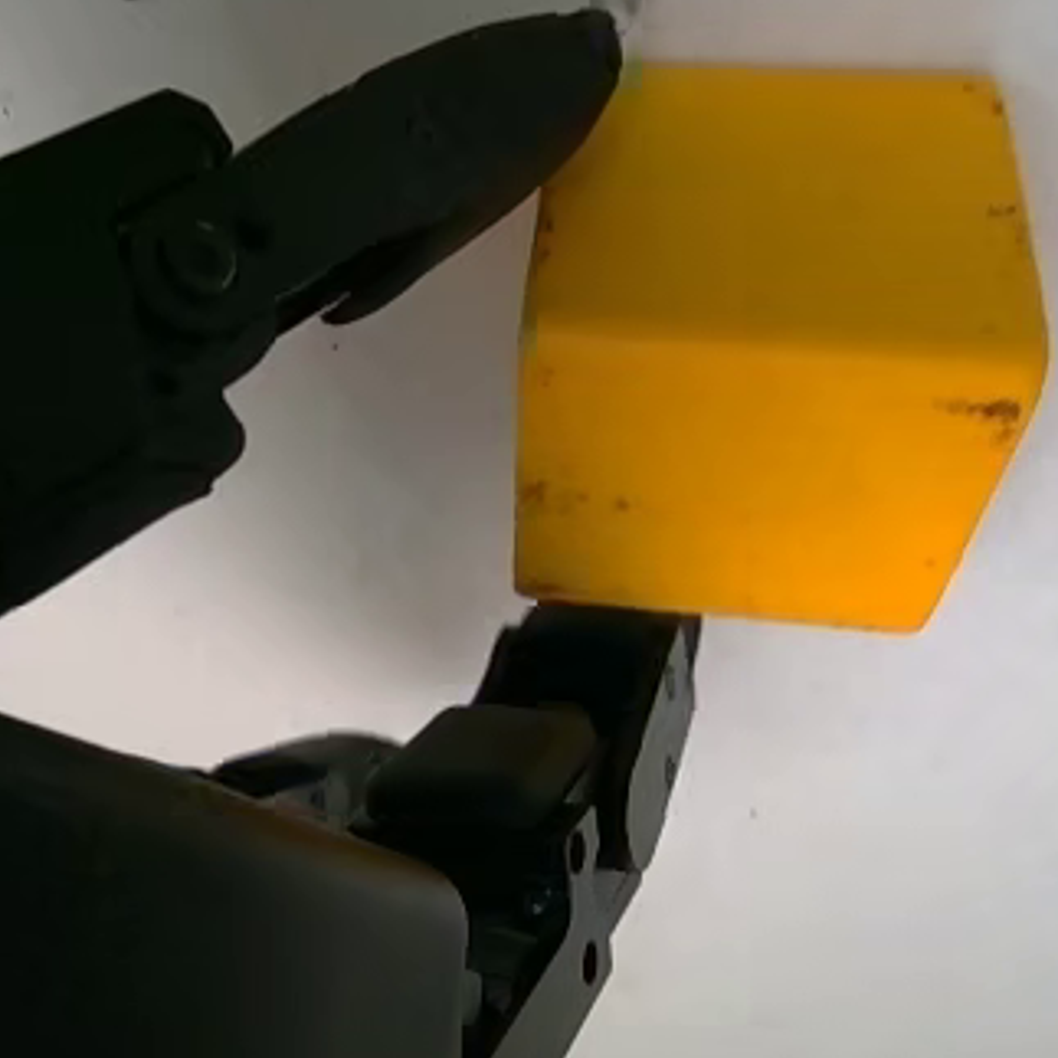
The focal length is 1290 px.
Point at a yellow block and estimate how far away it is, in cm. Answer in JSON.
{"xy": [791, 339], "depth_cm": 12.0}
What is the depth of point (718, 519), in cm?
13.3
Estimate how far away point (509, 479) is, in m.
0.220
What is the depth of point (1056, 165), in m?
0.155
